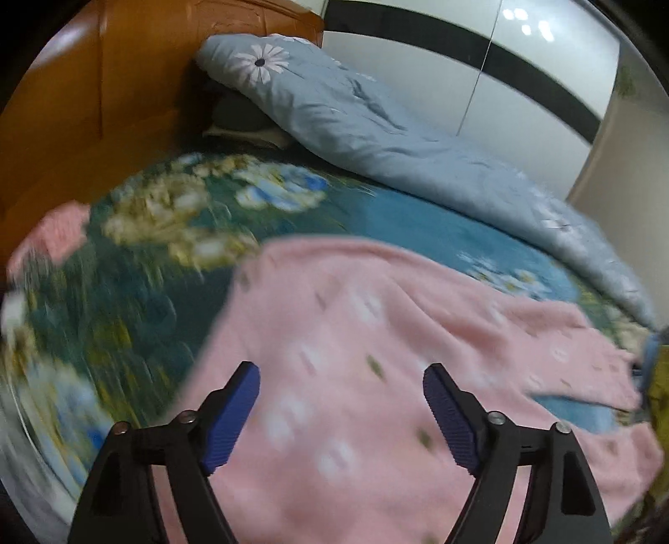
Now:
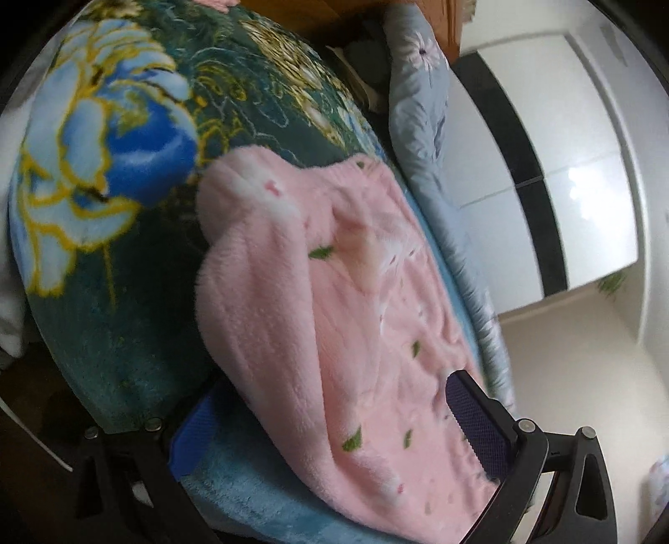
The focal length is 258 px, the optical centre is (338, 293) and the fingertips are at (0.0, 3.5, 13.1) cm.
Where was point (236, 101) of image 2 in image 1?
[123, 349]
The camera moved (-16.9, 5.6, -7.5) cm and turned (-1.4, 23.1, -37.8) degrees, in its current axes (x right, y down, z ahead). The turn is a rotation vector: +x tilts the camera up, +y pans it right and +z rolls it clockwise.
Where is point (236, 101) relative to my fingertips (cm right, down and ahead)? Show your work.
Same point in image 1: (123, 349)
Lens distortion: too large to triangulate
Depth: about 16.0 cm
Right of the camera: about -8.6 cm
Down from the camera: about -16.2 cm
From the fingertips = (right, down, depth) - fingertips = (-8.6, -16.2, 16.0) - (0.0, 3.5, 13.1) = (-8.6, -19.7, 2.9) cm
Between the fingers? no
